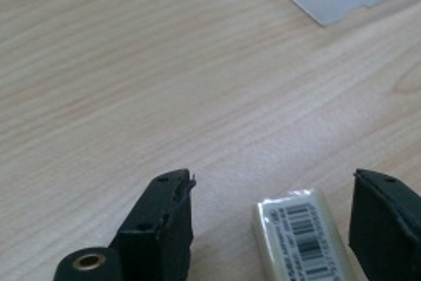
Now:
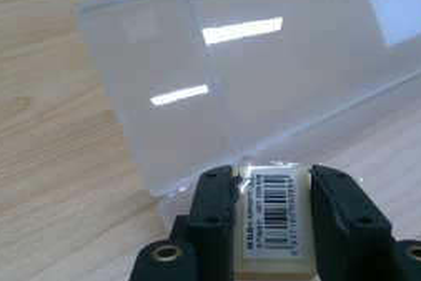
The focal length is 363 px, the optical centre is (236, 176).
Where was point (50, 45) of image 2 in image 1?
out of view
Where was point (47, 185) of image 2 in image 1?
out of view
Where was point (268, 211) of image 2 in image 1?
moved
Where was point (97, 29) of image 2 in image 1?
out of view
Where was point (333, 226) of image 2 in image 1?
on the gripper
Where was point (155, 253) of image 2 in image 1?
on the gripper
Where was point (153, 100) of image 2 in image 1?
out of view
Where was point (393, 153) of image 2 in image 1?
out of view
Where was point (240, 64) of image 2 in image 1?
out of view
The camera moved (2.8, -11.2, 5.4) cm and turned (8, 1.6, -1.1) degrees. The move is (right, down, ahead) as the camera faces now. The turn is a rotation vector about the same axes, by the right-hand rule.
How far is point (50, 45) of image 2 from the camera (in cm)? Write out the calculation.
Same point in image 1: out of view, so can't triangulate
Estimated depth ≈ 22.4 cm
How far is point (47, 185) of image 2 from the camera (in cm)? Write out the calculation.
Same point in image 1: out of view, so can't triangulate
Estimated depth ≈ 16.3 cm
